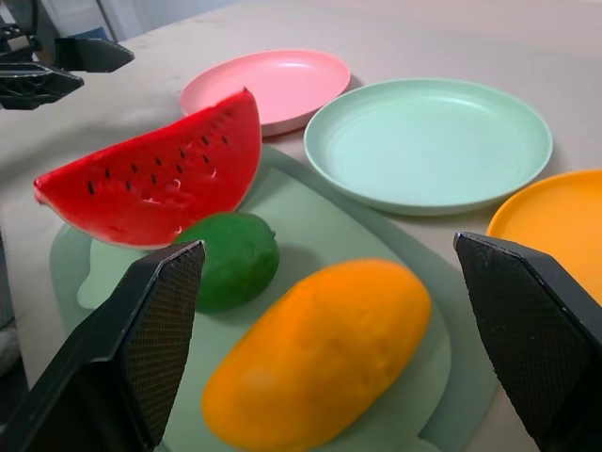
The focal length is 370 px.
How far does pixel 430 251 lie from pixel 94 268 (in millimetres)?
231

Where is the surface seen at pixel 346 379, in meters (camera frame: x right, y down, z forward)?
(0.020, 0.060, 0.145)

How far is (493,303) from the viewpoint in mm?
83

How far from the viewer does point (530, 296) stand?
0.229 ft

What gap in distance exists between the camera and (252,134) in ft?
0.92

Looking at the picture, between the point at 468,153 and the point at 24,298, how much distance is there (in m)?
0.35

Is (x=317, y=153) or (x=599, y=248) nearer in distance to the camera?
(x=599, y=248)

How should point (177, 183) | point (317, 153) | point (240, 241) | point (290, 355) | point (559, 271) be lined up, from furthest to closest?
point (317, 153) → point (177, 183) → point (240, 241) → point (290, 355) → point (559, 271)

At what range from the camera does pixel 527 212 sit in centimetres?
23.5

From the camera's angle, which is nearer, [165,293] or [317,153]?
[165,293]

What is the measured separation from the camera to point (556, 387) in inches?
2.51

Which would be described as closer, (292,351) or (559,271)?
(559,271)

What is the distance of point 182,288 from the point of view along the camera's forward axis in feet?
0.28

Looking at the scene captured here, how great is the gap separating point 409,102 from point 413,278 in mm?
249

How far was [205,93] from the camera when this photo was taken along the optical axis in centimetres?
45.5

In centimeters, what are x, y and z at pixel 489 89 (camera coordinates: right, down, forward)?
(18.0, -12.6, 34.1)

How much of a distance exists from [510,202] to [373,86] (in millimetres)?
197

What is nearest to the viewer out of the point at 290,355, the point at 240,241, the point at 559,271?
the point at 559,271

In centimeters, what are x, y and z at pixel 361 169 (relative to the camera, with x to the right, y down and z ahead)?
(5.4, -4.7, 30.6)

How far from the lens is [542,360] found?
67 millimetres

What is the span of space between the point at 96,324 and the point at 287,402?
99 mm

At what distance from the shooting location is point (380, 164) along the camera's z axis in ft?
1.01

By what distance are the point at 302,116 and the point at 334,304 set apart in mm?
239
